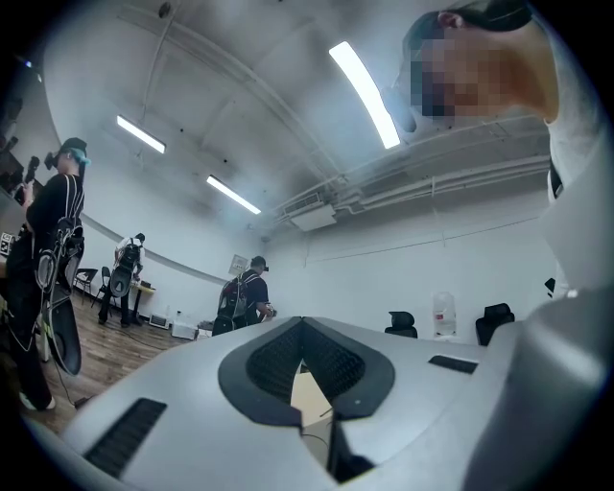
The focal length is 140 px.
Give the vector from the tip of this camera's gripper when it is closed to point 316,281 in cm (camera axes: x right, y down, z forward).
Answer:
(22.2, 70.4, 283.6)

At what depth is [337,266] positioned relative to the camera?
277.9 cm

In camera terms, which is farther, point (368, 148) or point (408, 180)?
point (408, 180)

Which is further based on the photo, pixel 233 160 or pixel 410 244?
pixel 233 160

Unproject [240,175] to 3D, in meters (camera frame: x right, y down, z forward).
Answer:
(-1.407, -1.531, 2.811)

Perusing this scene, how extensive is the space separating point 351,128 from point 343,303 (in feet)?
9.480

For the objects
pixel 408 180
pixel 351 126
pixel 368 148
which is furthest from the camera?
pixel 408 180

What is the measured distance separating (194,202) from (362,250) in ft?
13.922

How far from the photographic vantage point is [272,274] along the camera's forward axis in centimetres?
393.2

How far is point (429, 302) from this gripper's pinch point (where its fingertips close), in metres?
2.364

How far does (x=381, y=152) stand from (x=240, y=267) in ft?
14.419

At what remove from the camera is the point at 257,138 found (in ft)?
6.883

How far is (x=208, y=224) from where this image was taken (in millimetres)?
3487

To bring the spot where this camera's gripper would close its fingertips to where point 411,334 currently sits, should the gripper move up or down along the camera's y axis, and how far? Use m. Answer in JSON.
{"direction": "down", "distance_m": 0.836}

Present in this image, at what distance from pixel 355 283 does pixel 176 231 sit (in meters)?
4.155

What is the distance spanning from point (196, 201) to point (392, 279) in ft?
15.699

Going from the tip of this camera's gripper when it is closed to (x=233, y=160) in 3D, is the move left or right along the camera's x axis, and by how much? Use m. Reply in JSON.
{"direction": "left", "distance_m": 1.444}

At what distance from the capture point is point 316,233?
3.514 meters

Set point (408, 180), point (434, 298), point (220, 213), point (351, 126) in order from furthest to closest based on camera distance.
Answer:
1. point (220, 213)
2. point (408, 180)
3. point (351, 126)
4. point (434, 298)

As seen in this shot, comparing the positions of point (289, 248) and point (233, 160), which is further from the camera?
point (289, 248)

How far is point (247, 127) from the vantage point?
1901 millimetres

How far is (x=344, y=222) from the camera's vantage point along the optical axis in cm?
308.3

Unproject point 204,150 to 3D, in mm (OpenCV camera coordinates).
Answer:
(-2004, -1909, 2237)

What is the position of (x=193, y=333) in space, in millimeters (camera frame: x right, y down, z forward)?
(-2396, 1895, 2354)

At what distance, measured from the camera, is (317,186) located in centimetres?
230.1

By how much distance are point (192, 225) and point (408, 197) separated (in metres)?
4.669

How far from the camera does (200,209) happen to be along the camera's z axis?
3341mm
